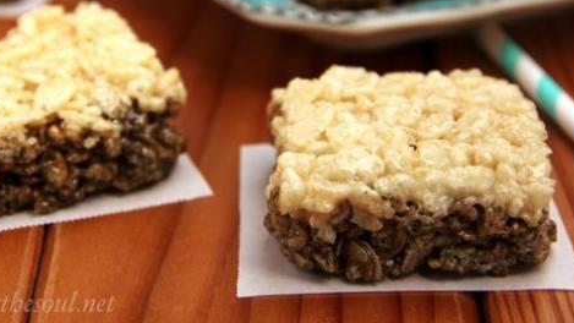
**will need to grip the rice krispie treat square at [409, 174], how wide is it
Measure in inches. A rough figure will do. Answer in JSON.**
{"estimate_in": 2}

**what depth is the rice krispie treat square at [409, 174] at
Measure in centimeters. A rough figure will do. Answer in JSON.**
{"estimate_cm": 30}

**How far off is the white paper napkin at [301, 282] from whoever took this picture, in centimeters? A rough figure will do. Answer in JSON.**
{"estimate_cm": 31}

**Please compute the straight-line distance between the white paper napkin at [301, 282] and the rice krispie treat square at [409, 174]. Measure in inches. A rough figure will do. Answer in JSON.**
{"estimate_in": 1}

